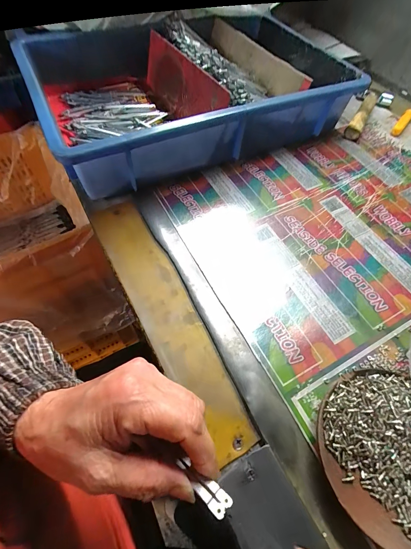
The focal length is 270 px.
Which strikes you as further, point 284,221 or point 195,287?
point 284,221

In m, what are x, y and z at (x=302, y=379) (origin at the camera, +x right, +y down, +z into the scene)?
(0.086, 0.093, 0.238)

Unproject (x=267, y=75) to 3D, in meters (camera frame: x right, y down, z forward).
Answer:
(0.091, -0.293, 0.398)

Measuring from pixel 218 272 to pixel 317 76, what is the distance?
405 millimetres

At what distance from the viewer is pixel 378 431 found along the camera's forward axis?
201 millimetres

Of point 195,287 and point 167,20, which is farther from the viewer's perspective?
point 167,20

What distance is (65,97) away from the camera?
443 mm

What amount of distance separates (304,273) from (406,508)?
0.654 ft

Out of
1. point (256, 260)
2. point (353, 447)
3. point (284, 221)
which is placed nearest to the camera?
point (353, 447)

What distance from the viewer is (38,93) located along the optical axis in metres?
0.32

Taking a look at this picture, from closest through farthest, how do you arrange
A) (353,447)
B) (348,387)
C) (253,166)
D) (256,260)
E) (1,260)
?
(353,447) → (348,387) → (256,260) → (253,166) → (1,260)

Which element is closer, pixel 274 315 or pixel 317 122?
pixel 274 315

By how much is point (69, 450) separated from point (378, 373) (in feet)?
0.78

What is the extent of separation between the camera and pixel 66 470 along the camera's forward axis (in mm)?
149

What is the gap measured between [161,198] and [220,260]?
0.12 metres

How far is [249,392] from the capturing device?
0.740 ft

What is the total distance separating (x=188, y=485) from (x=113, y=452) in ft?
0.16

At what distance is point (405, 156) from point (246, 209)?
28.4 centimetres

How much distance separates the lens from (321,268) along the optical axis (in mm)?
302

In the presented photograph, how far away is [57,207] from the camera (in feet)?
2.44

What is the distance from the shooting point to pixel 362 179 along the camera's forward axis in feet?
1.26

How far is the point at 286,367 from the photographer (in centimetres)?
24.1

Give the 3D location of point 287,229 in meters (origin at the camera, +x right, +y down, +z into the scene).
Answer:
(0.101, -0.055, 0.330)
